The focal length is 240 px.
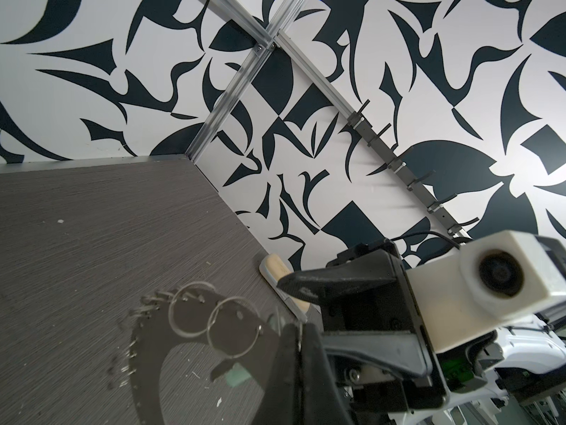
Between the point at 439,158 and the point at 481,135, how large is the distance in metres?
0.103

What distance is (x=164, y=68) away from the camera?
0.520 meters

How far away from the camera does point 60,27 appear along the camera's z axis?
353 millimetres

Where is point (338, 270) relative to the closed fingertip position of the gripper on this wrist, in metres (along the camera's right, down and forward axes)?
(0.028, -0.016, 0.045)

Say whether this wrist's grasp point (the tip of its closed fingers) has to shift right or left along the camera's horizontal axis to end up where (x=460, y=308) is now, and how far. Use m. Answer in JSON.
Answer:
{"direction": "right", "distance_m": 0.099}

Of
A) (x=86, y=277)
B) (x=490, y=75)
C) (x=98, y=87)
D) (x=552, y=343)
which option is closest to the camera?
(x=552, y=343)

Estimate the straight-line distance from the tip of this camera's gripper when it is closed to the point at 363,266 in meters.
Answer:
0.071

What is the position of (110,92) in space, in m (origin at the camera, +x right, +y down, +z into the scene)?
(-0.337, -0.220, 0.479)

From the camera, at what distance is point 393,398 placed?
0.149m

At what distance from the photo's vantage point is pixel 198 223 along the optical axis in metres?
0.633

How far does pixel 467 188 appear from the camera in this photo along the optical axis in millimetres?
582

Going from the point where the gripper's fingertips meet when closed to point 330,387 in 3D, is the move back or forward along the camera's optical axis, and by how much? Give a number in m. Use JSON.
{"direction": "back", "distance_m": 0.030}

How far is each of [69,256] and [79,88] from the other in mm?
273

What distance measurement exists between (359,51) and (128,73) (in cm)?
53.8

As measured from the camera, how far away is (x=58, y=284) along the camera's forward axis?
369mm

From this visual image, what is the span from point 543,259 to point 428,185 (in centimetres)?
58.1

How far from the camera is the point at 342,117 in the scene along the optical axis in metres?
0.647

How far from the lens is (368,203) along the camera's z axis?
678mm

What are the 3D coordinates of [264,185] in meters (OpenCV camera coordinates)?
(-0.058, -0.086, 0.782)

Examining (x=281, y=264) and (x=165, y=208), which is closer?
(x=165, y=208)

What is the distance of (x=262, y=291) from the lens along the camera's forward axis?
25.05 inches

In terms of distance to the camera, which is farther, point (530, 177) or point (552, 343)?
point (530, 177)

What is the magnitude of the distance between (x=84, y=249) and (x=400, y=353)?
49.0 centimetres

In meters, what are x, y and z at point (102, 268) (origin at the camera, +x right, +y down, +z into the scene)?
(-0.299, 0.086, 0.420)

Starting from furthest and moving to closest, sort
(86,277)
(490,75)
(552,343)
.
1. (490,75)
2. (86,277)
3. (552,343)

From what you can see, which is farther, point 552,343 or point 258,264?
point 258,264

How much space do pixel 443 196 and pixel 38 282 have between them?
2.684 feet
